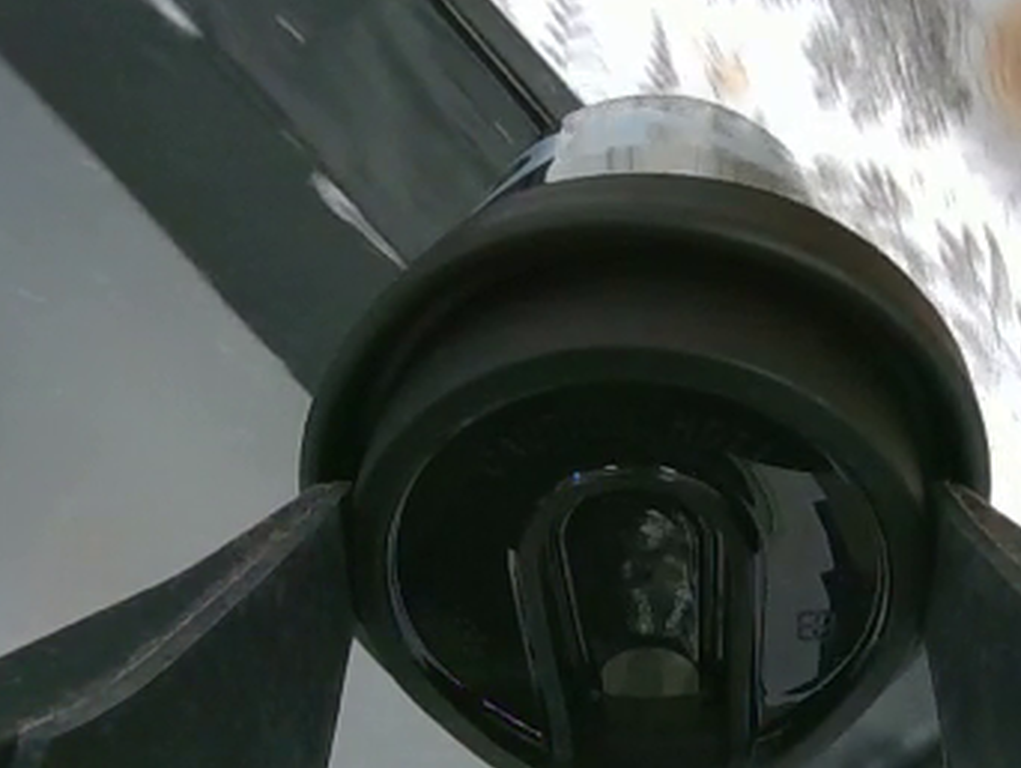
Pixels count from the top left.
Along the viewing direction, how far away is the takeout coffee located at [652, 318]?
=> 126mm
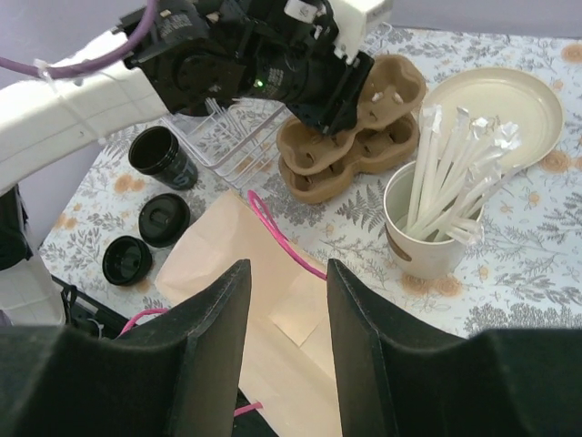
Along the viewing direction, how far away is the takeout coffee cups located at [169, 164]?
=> 602mm
